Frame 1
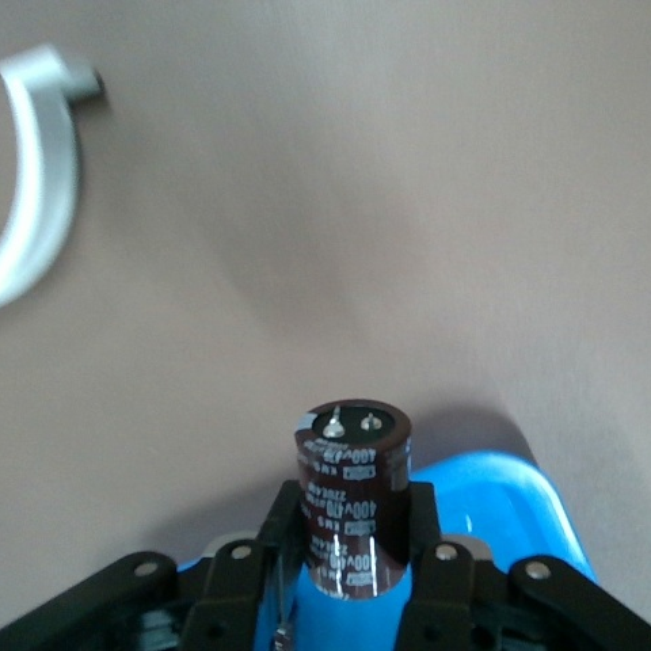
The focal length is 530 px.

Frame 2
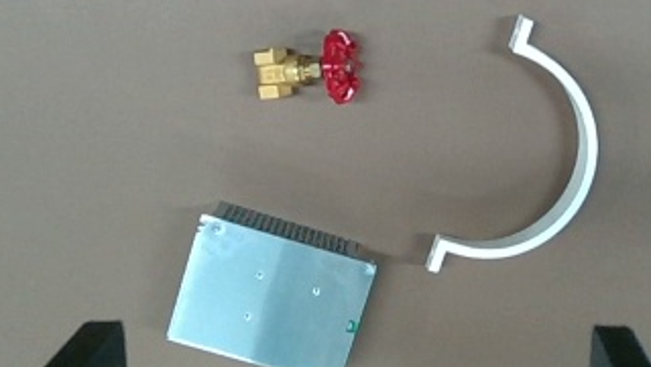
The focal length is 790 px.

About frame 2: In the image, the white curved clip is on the right.
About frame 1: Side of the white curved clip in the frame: left.
